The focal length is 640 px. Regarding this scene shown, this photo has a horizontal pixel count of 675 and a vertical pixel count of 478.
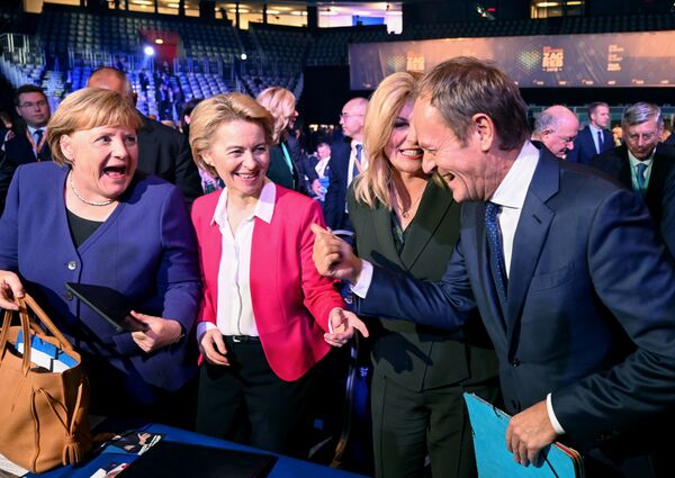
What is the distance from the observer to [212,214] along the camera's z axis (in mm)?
1988

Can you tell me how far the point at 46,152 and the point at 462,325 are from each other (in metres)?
3.63

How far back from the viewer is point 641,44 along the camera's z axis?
598 inches

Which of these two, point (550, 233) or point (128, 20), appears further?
point (128, 20)

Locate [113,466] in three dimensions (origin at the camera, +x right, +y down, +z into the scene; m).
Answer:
(-0.51, 0.51, 1.45)

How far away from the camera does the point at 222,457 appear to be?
144 centimetres

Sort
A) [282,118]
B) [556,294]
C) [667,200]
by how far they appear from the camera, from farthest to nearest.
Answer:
[282,118]
[667,200]
[556,294]

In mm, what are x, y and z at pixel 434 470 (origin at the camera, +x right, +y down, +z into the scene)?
(273, 651, 1803)

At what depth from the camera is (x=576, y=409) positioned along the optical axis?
4.00 feet

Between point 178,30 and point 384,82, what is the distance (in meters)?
21.6

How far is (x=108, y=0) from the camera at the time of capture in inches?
925

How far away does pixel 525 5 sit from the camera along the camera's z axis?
2142 cm

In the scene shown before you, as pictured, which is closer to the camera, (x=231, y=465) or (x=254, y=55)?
(x=231, y=465)

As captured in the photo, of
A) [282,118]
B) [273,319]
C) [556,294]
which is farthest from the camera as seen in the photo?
[282,118]

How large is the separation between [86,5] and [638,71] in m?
18.2

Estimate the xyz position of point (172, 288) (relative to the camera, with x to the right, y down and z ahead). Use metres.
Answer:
(-0.47, 0.14, 1.84)

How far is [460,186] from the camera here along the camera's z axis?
4.52 ft

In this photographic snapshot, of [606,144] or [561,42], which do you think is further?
[561,42]

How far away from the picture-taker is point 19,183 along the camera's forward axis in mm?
1855

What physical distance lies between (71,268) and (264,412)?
69 centimetres

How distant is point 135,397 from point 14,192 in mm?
688

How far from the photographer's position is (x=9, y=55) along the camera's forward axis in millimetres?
16031

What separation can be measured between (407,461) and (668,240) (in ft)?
7.53
